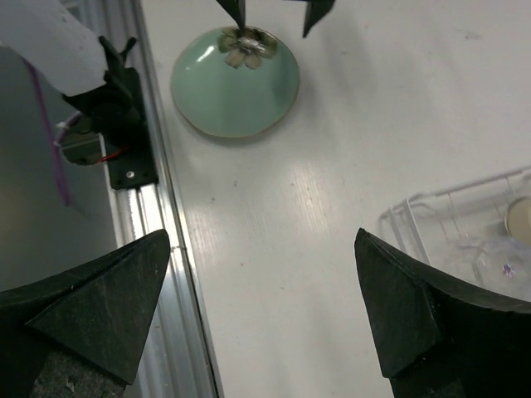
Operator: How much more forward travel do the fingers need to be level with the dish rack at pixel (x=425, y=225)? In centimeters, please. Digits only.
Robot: 18.7
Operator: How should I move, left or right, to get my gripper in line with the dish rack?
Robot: right
